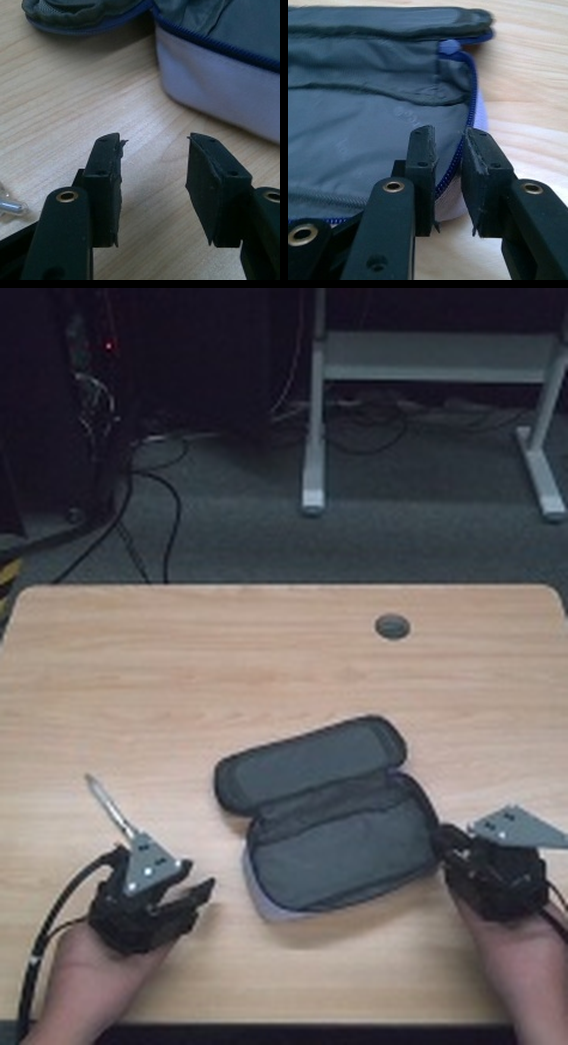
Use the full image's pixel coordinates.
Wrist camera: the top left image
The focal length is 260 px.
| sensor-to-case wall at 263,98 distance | 0.13 meters |
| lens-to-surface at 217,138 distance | 0.14 meters |
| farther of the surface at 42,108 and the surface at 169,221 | the surface at 42,108 |
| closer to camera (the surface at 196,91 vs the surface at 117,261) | the surface at 117,261 |
